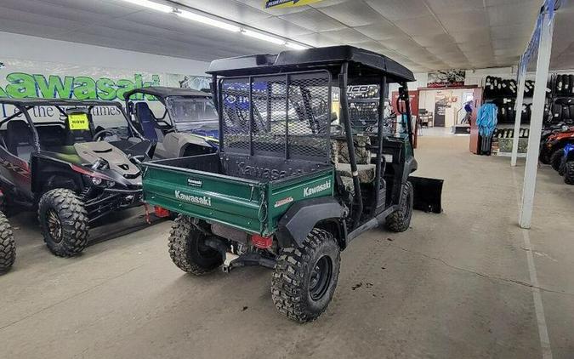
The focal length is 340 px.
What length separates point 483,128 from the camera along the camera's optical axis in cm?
1052

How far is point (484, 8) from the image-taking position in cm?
580

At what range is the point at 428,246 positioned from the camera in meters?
3.89

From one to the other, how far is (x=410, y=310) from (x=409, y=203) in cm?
199

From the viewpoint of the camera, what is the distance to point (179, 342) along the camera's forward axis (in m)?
2.32

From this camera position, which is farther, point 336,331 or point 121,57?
point 121,57

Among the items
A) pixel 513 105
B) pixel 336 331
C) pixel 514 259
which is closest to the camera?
pixel 336 331

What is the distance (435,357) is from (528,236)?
9.29 ft

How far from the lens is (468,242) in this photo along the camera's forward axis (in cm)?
398

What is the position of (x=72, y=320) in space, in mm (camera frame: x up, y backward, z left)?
(-1064, -2580, 1620)

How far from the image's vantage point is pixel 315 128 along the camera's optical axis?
2.79 meters

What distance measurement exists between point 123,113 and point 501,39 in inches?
353

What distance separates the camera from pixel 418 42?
29.4 feet

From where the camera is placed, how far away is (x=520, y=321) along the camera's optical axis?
8.14ft

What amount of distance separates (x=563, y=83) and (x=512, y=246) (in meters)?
8.83

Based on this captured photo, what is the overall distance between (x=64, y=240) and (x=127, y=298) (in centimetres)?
127

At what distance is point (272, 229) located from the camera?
217cm

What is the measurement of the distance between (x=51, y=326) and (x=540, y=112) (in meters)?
5.50

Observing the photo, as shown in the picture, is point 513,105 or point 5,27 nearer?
point 5,27

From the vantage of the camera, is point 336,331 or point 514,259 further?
point 514,259

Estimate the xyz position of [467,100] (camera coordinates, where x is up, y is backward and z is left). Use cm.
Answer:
(509, -2209, -1167)

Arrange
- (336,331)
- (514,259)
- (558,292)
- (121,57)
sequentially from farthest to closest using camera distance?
(121,57) → (514,259) → (558,292) → (336,331)

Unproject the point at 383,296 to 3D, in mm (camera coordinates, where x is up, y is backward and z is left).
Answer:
(-977, -2852, -810)
